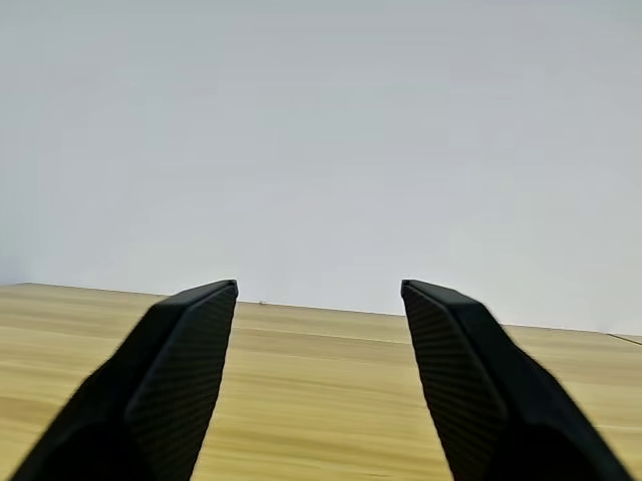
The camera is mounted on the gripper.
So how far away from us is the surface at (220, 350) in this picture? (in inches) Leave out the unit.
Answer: 3.6
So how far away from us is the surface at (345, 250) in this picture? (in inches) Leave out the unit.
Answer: 29.2
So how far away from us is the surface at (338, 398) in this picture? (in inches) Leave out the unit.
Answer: 13.5
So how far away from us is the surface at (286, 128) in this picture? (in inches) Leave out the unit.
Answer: 27.9
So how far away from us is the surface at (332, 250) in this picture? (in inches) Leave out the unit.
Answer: 29.3
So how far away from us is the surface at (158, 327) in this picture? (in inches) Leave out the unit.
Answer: 2.6
